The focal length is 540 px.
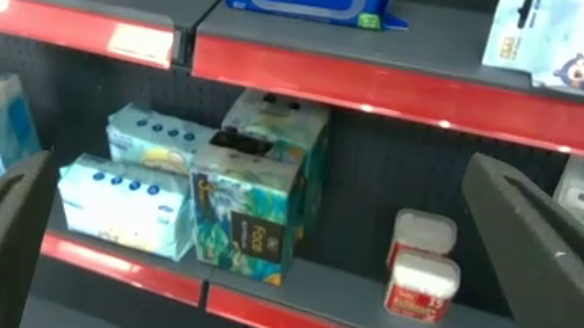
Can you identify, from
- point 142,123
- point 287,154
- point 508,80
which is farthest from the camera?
point 142,123

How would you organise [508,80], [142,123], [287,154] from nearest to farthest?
[508,80] < [287,154] < [142,123]

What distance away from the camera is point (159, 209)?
728mm

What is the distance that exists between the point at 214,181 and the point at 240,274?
0.572 feet

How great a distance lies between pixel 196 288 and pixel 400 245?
0.296 m

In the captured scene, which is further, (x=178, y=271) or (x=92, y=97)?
(x=92, y=97)

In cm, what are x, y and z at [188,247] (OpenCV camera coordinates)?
(-15.5, 12.5, 78.2)

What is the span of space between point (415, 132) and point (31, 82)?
0.695 metres

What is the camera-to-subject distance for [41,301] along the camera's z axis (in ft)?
3.470

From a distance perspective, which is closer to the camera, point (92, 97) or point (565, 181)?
point (565, 181)

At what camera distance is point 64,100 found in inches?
38.21

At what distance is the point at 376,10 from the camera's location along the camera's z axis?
0.523 m

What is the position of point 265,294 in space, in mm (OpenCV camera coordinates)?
(-39, 185, 751)

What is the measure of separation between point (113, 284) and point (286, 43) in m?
0.813

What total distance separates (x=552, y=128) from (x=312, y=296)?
40.7cm

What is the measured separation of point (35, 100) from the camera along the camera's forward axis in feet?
3.245

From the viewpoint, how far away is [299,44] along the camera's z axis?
1.655 feet

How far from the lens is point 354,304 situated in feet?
2.508

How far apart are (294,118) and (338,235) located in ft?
0.702

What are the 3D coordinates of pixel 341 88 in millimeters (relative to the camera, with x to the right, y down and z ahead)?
(43, -68, 499)

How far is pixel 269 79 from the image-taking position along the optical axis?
50.9 cm

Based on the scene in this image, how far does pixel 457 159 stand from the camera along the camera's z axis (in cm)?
84.0
